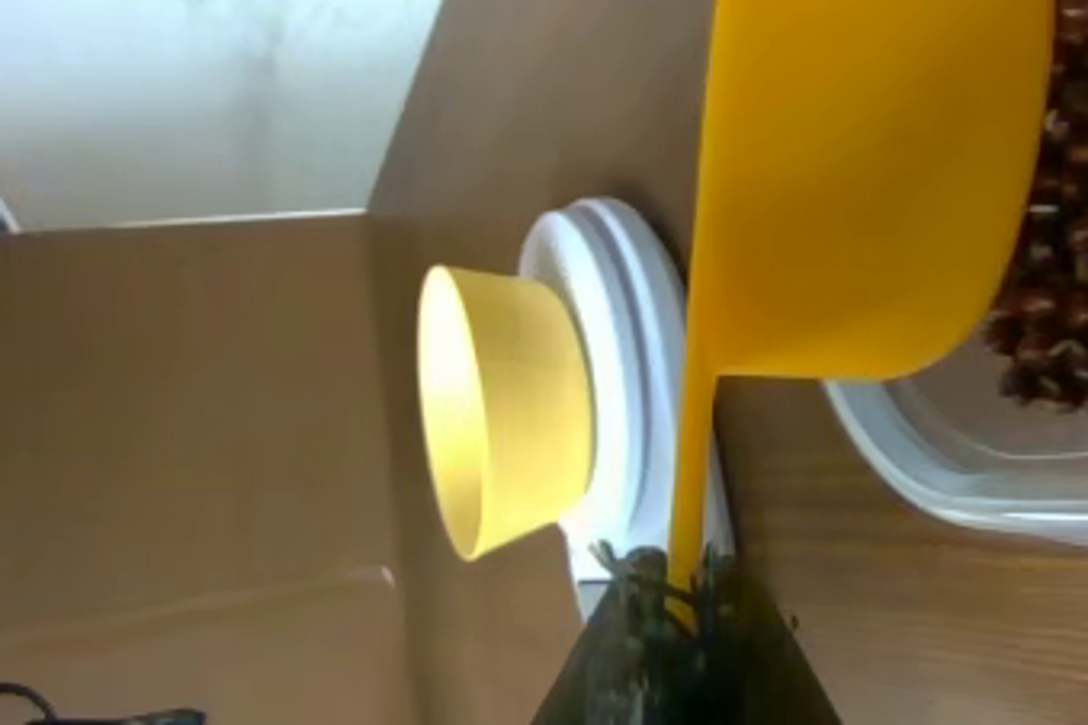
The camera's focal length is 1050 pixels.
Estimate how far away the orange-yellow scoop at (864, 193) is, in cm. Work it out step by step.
True size ~ 3.1 cm
Edges: (700, 171), (1021, 214)
Size in pixels = sqrt((1021 - 700)**2 + (214 - 171)**2) = 324 px
Distance = focal length * true size / size in pixels = 1050 * 3.1 / 324 = 10.0 cm
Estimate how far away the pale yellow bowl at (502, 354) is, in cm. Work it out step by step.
True size ~ 9.8 cm
Edges: (492, 277), (521, 532)
Size in pixels = sqrt((521 - 492)**2 + (532 - 277)**2) = 257 px
Distance = focal length * true size / size in pixels = 1050 * 9.8 / 257 = 40.0 cm
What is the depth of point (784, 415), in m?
0.349
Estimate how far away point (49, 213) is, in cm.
109.0
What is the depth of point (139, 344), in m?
1.120
